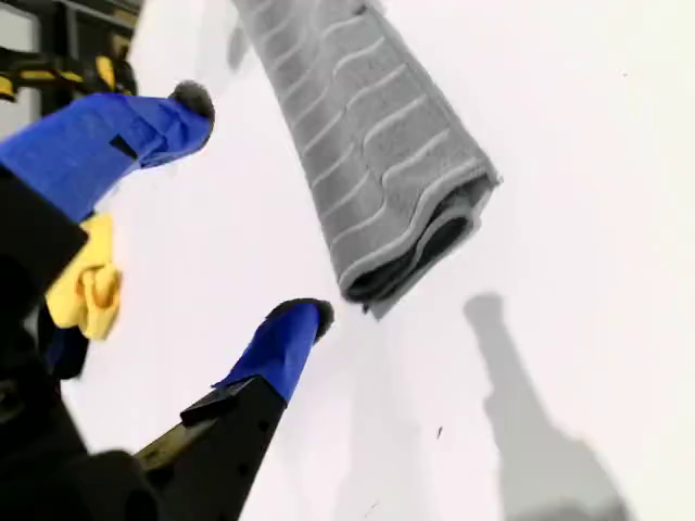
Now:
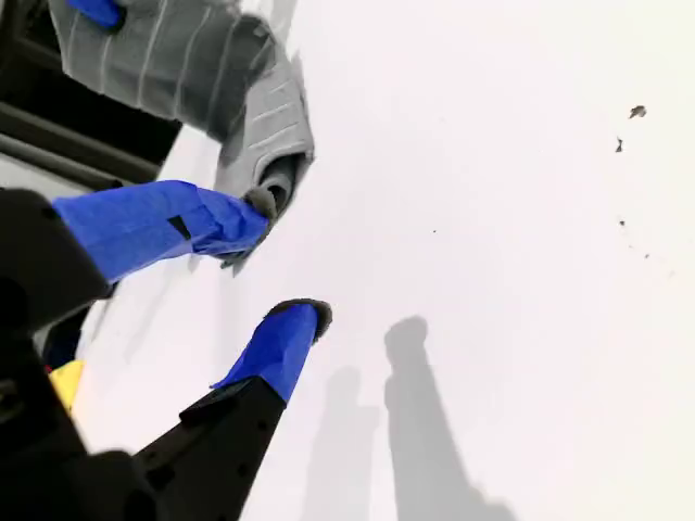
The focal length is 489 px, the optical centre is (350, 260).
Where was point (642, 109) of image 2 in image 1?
out of view
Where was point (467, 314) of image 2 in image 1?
[669, 162]
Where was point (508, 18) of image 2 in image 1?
out of view
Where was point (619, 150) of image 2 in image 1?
out of view
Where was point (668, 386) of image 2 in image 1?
out of view
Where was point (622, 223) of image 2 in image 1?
out of view
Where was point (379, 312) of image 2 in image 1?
[550, 162]
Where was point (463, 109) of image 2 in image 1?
out of view
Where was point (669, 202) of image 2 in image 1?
out of view
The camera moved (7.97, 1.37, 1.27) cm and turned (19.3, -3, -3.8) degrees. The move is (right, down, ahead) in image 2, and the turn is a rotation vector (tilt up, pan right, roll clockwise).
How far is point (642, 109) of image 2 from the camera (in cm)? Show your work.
In image 1: out of view, so can't triangulate
Depth ≈ 11.9 cm
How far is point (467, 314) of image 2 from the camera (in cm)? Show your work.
In image 1: (669, 162)
Lens distortion: small
Without the rotation = (669, 162) rotated by (-19.3, 3, 3.8) degrees = (706, 351)
Shift in x = 706 − 467 = 239 px
Pixels from centre = 706 − 350 = 356 px
Depth = (focal length × move right − pixels from centre × move ahead) ÷ shift = (489 × 7.97 − 356 × 1.27) ÷ 239 = (3897.33 − 452.12) ÷ 239 = 3445.21 ÷ 239 = 14.4 cm
